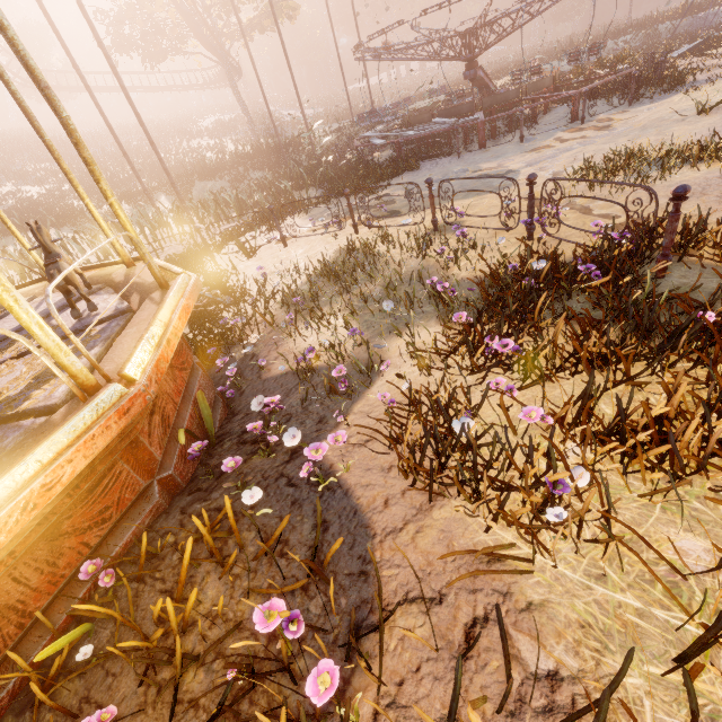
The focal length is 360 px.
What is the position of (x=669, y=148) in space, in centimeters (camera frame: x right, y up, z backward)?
(566, 390, -662)

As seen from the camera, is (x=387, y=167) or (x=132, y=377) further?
(x=387, y=167)

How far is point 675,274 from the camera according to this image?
4.04m

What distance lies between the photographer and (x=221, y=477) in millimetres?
3215

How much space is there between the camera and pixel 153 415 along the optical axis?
314 centimetres

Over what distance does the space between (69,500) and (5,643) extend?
80 centimetres

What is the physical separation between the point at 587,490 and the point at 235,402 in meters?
4.21

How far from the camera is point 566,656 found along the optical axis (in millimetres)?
1454

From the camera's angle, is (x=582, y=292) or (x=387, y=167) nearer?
(x=582, y=292)

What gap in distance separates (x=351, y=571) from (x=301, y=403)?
96.7 inches

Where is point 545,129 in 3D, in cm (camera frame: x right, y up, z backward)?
(648, 814, -1268)

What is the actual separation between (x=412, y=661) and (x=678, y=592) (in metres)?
1.19

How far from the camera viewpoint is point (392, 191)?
436 inches

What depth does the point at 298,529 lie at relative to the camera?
8.38ft

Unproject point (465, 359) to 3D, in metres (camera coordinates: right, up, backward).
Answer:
(1.15, 0.02, -3.98)

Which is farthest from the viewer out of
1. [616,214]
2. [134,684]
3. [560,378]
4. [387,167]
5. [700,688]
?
[387,167]

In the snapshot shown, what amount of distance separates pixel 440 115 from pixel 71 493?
17.6 meters

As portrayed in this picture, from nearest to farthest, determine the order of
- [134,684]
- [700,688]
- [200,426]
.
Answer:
[700,688]
[134,684]
[200,426]

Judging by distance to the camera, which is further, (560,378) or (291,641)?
(560,378)

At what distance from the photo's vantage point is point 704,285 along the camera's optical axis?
3.75 meters

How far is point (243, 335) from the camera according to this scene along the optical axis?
254 inches

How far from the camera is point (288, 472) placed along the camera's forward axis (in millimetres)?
3105

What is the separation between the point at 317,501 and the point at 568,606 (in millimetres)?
1372
